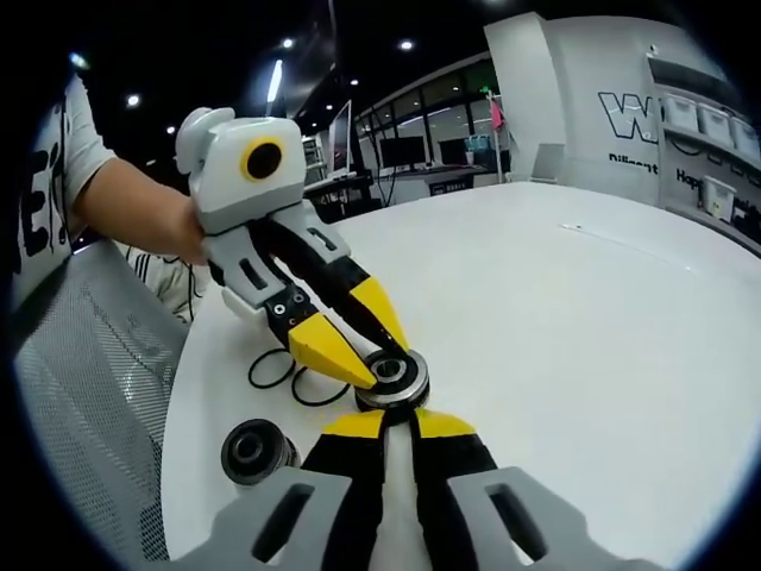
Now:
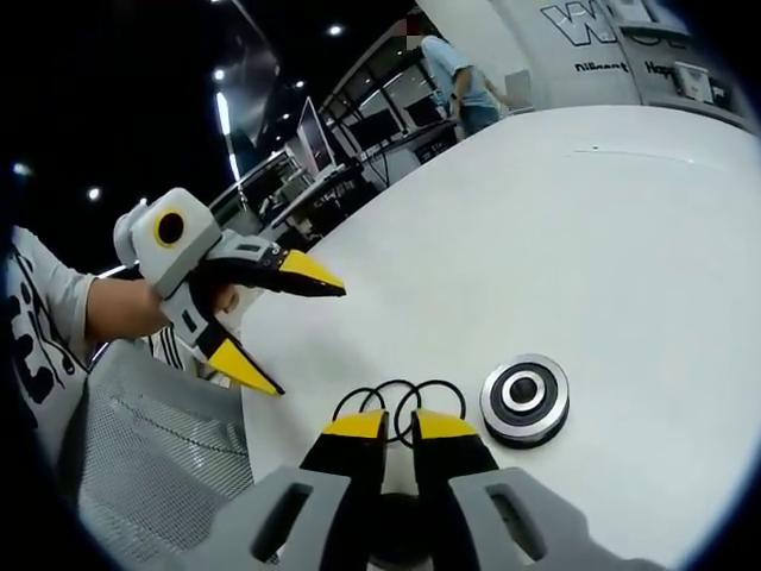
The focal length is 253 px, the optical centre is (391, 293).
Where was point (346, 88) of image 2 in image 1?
[394, 103]
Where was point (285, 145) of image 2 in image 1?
[317, 134]
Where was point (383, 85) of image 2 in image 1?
[428, 113]
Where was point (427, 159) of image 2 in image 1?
[437, 194]
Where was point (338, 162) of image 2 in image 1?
[351, 169]
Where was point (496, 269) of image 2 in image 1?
[431, 297]
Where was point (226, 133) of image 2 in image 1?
[270, 100]
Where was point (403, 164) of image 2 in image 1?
[413, 192]
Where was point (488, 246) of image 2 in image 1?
[435, 279]
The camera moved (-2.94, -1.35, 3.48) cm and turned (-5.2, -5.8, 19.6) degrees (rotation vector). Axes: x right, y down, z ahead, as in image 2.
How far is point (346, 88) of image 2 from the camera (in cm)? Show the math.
Same point in image 1: (394, 103)
Lens distortion: too large to triangulate
Depth ≈ 346.6 cm
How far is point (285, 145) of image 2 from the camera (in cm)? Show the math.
Same point in image 1: (317, 134)
Lens distortion: too large to triangulate
Depth ≈ 388.1 cm
